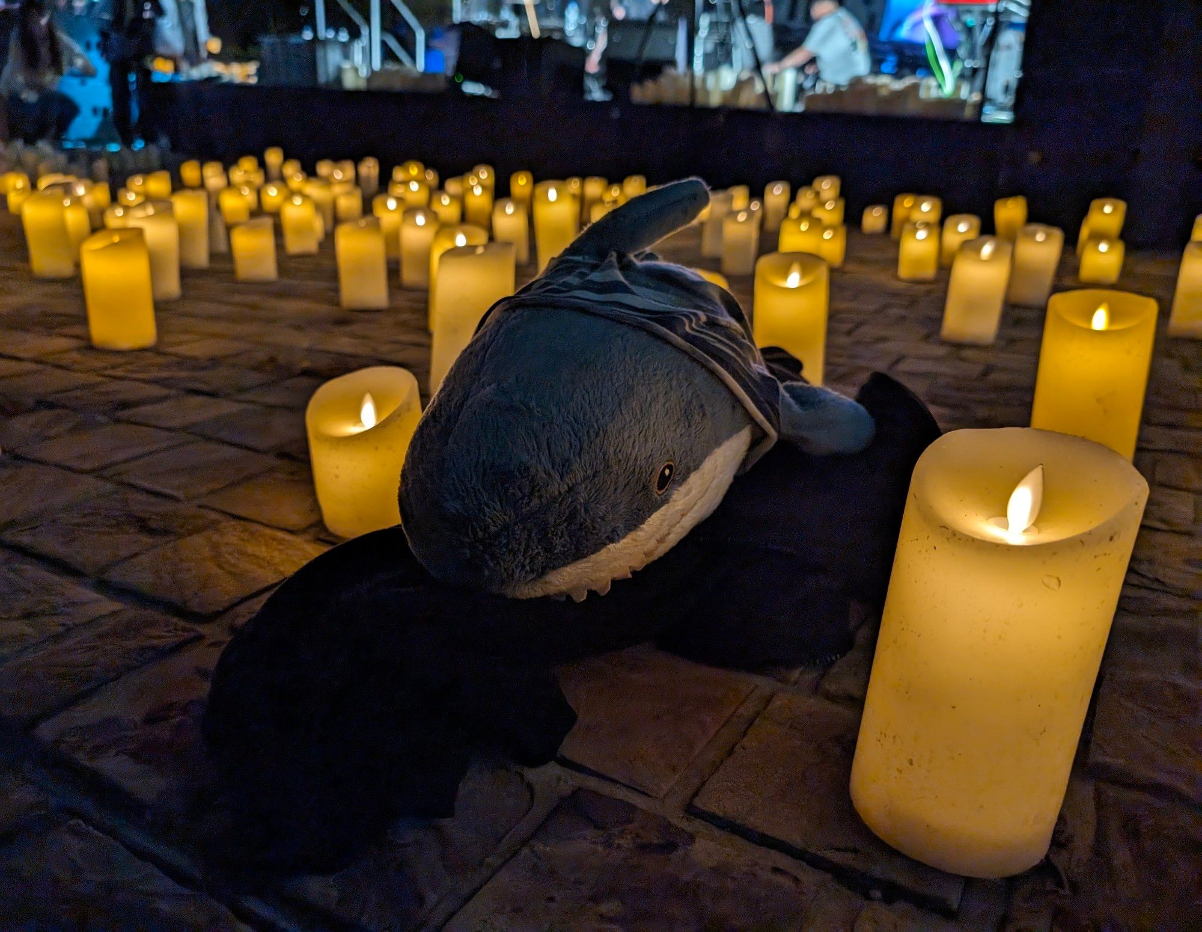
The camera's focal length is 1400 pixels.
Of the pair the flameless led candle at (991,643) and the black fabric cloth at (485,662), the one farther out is the black fabric cloth.
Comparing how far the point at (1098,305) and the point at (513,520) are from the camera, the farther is the point at (1098,305).
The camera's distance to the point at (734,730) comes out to 556 mm.
